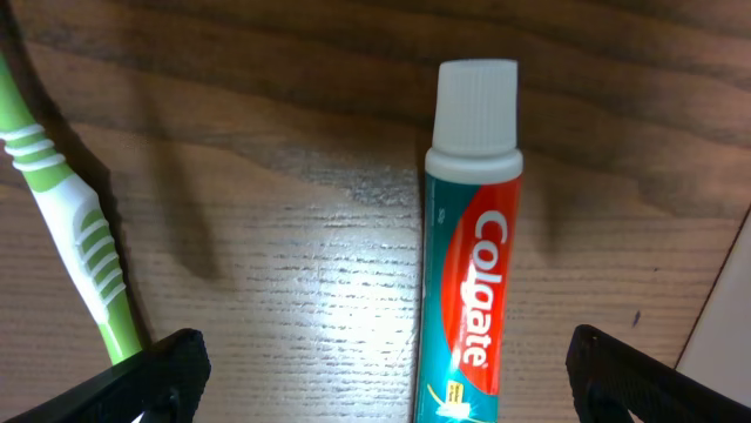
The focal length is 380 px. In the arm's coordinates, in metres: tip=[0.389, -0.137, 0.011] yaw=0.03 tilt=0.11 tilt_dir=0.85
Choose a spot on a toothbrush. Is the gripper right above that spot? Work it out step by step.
Toothbrush: pixel (66, 197)
Spot straight below the gripper: (370, 298)
Error right in the image ≈ -0.071 m
Error up in the image ≈ 0.036 m
Image right, in the arm's axes = (cos(yaw), sin(yaw)) = (cos(0.03), sin(0.03)) = (1.000, 0.030)
Image up, in the arm's axes = (-sin(yaw), cos(yaw)) = (-0.030, 1.000)
Move = error right · image right + error up · image up = -0.071 · (1.000, 0.030) + 0.036 · (-0.030, 1.000) = (-0.072, 0.034) m
Goal = tip + move = (0.389, -0.137) + (-0.072, 0.034) = (0.317, -0.103) m
Distance to move = √((-0.072)² + 0.034²) = 0.080 m
Lined up (within 0.02 m)? 0.080 ≥ 0.02, so no
